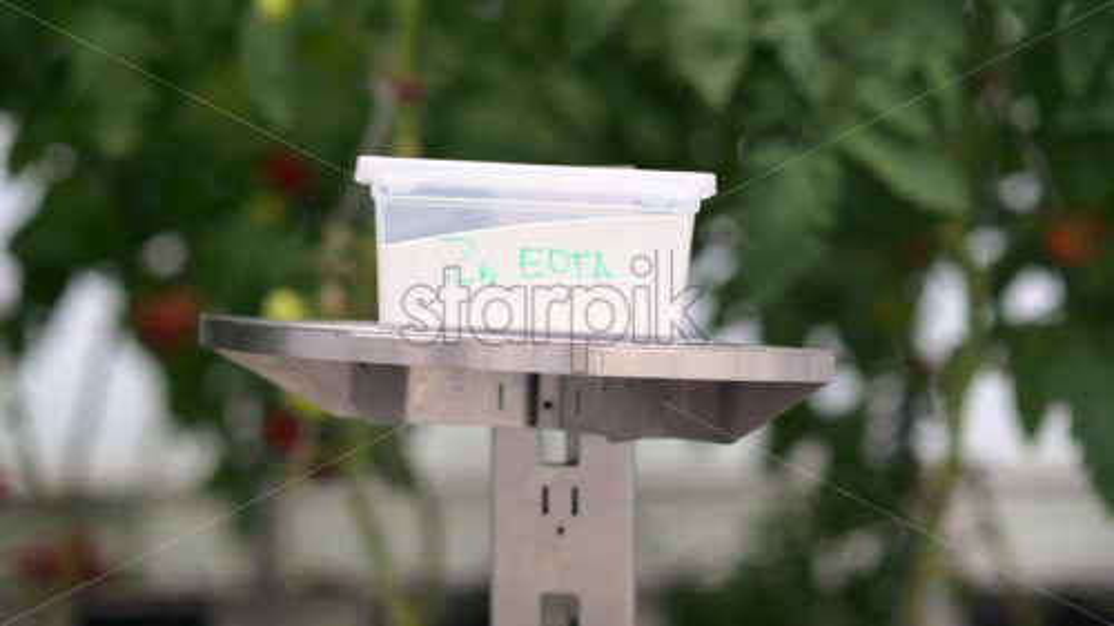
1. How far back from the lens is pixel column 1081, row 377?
137 cm
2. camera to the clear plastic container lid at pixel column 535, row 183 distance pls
98 cm
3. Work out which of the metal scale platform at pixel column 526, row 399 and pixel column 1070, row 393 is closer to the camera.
the metal scale platform at pixel column 526, row 399
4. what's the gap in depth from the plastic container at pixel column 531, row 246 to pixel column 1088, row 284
50 cm
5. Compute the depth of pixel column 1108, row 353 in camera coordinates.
142 cm
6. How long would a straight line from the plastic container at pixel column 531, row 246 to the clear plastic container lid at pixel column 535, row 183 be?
3 cm
